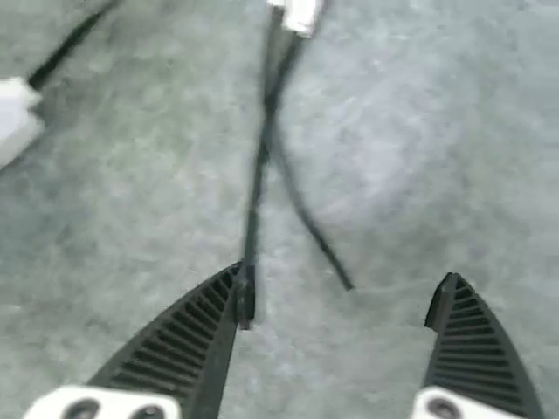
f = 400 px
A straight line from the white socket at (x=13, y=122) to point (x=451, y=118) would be 19.0 cm long.
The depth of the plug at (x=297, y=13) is 17.6 cm.
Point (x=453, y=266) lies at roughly 18.3 cm from the camera.
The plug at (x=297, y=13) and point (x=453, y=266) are 13.4 cm apart.
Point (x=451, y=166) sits 18.4 cm from the camera.
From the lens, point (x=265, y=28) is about 17.8 cm away.
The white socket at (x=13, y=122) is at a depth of 16.3 cm.
